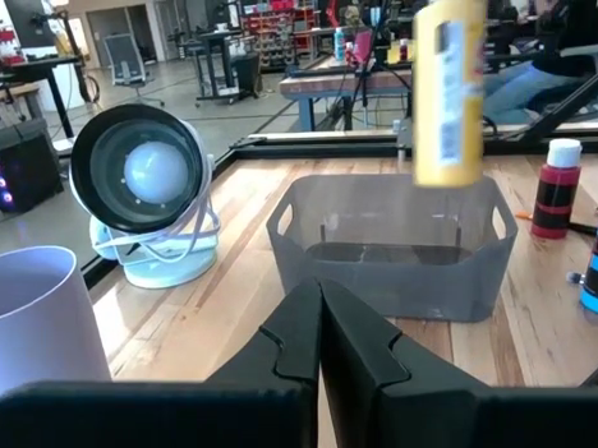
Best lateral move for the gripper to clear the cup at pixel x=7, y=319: right.
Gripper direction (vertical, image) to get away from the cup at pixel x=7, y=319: up.
